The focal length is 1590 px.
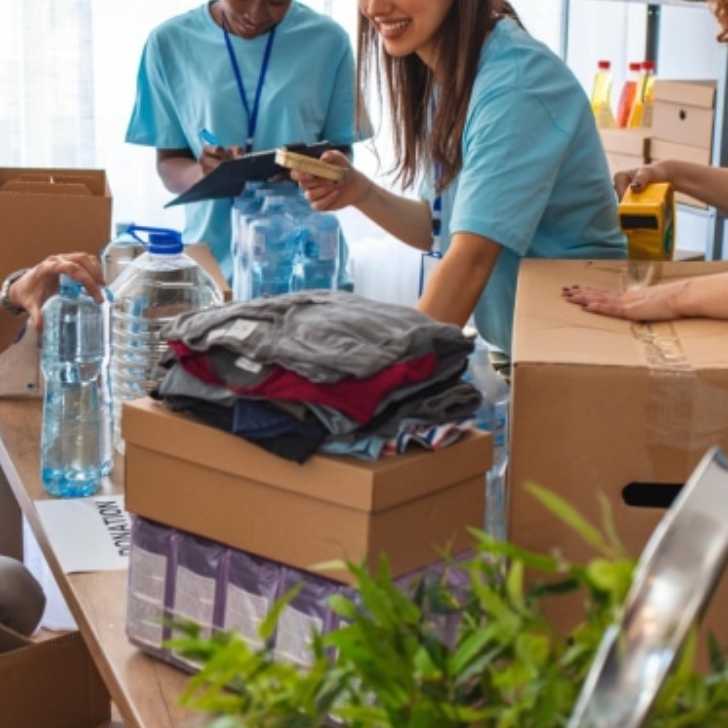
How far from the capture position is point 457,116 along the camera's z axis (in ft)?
7.27

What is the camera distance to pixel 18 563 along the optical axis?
241 cm

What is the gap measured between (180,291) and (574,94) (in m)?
0.68

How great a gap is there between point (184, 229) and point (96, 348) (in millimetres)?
1123

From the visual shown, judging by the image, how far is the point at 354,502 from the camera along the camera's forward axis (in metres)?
1.33

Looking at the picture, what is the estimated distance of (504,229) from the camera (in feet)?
6.66

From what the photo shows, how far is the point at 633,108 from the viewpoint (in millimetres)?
3824

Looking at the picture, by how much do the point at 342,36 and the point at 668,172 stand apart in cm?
112

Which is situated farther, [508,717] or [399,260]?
[399,260]

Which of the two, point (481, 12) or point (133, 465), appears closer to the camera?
point (133, 465)

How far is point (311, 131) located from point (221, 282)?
1.85ft

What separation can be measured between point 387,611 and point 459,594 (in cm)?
43

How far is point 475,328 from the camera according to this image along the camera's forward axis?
7.57 ft

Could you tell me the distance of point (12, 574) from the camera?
2316mm

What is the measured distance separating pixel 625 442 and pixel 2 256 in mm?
1281

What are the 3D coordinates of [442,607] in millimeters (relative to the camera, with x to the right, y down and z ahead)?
(54, 169, 1113)

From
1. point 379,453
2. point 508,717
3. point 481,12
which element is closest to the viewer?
point 508,717

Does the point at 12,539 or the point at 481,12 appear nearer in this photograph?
the point at 481,12

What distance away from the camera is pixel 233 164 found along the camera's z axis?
2.37m

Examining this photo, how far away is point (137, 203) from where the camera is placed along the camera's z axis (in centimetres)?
380

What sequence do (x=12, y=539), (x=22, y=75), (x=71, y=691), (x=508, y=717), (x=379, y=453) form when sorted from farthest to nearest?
(x=22, y=75)
(x=12, y=539)
(x=71, y=691)
(x=379, y=453)
(x=508, y=717)

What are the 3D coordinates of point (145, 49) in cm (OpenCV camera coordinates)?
(-43, -62, 311)

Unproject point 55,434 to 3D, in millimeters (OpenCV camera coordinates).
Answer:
(-393, 90, 2021)
